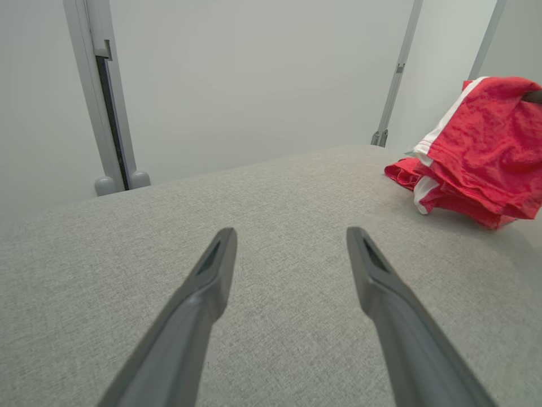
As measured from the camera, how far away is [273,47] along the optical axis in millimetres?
721

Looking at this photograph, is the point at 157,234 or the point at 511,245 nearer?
the point at 157,234

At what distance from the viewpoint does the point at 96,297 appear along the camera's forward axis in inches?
7.89

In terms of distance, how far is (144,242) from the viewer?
0.840 ft

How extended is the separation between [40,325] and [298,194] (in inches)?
10.43

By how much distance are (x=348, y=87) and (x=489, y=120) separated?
2.429 ft

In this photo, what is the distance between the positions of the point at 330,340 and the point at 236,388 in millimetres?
66

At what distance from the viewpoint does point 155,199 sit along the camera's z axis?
1.089ft

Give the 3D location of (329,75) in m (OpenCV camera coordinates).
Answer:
(0.187, -0.404, 0.875)

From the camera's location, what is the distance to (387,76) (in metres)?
1.044

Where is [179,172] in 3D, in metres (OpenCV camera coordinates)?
(-0.231, -0.077, 0.731)

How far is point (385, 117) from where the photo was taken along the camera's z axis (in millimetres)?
1167

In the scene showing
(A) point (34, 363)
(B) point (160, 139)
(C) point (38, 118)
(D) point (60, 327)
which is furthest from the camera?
(B) point (160, 139)

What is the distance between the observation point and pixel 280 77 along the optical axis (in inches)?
30.51

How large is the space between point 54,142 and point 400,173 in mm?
623

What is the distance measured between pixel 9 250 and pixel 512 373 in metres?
0.407

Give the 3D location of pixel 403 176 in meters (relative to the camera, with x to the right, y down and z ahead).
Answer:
(0.197, -0.041, 0.397)

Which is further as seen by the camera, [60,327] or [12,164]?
[12,164]

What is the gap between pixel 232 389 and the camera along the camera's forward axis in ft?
0.494

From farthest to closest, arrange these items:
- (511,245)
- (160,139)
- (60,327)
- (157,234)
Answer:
(160,139), (511,245), (157,234), (60,327)

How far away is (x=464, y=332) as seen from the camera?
0.622 ft

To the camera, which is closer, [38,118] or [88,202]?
[88,202]

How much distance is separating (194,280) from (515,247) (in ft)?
1.233
